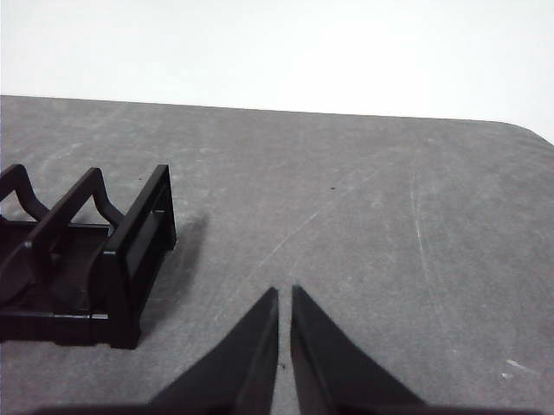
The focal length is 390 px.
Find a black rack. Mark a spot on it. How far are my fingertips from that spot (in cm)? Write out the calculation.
Where the fingertips would meet: pixel (287, 299), depth: about 12.3 cm
Black rack: pixel (105, 276), depth: about 22.2 cm
Forward = object depth - fingertip depth = 22.2 - 12.3 = 9.9 cm
Right of the fingertips: about -10.2 cm
Down from the fingertips: about 1.0 cm
Straight-line distance = sqrt(forward^2 + right^2 + down^2) = sqrt(9.9^2 + (-10.2)^2 + 1.0^2) = 14.2 cm
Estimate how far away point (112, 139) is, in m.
0.551
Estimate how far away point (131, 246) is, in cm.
26.3
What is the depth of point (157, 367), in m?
0.245
